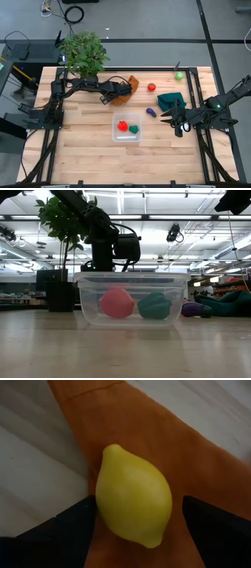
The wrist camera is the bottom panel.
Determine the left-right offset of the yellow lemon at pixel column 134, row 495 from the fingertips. left: 0.5 cm
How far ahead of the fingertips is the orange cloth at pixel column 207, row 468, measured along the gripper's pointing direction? about 0.9 cm
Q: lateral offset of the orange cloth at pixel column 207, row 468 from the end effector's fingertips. right: 4.4 cm
